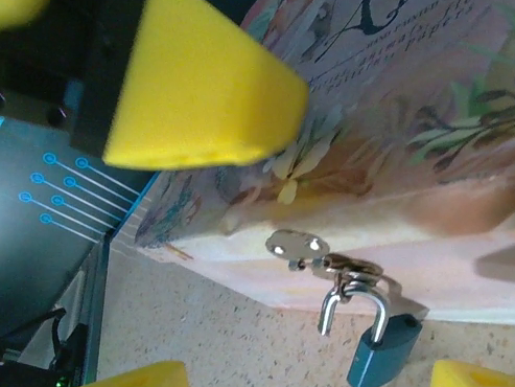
In this image, the tin seen at 458,78 sits on the gripper's right.
The gap between the jaw tips and the padlock seen at 384,353 is about 2.0 inches.
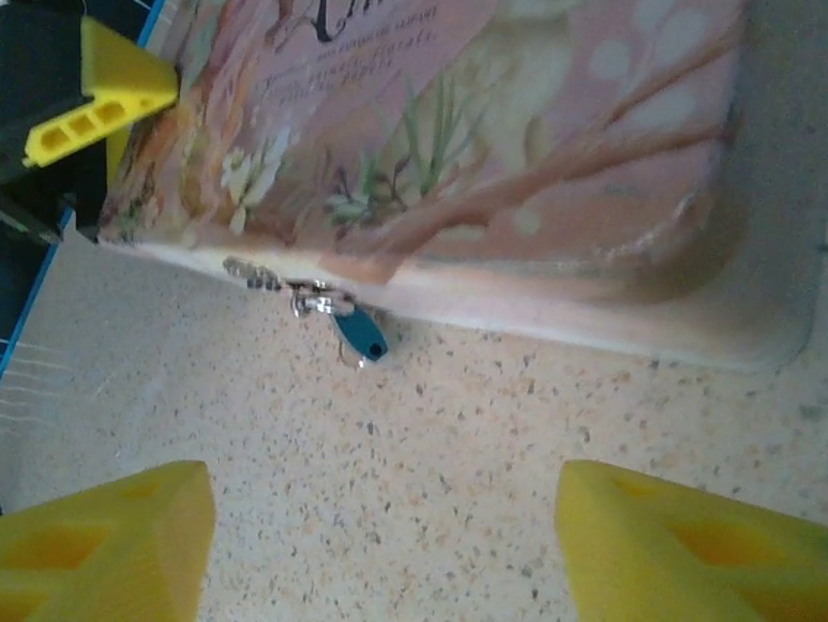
In this image, the tin seen at 520,95 sits on the gripper's right.
The gap between the jaw tips and the padlock seen at 366,334 is about 4.8 inches.
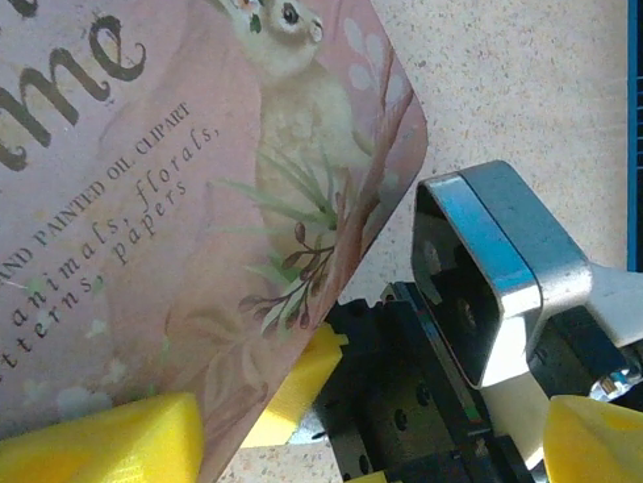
In this image, the pink rabbit-printed tin seen at 141,113 sits on the gripper's left.
